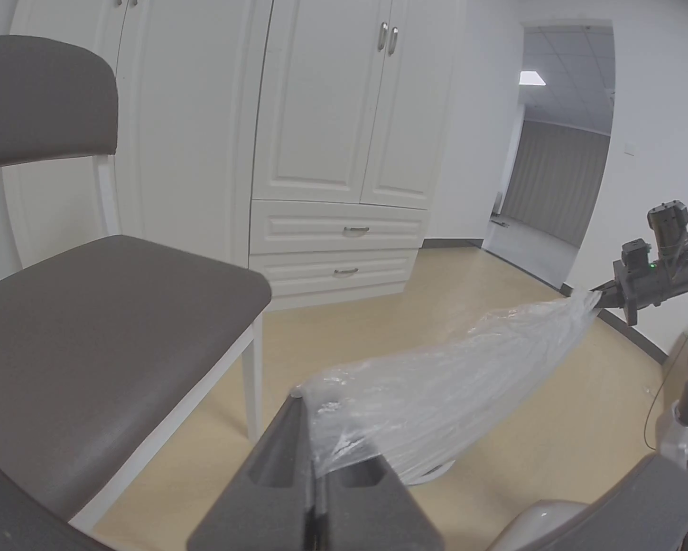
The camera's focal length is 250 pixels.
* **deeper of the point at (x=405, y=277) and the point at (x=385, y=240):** the point at (x=405, y=277)
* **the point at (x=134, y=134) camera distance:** 0.441 meters
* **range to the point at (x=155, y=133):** 0.469 meters
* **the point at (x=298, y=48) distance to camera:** 0.533 meters
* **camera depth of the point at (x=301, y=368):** 0.732 meters
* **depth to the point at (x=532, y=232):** 4.701 meters
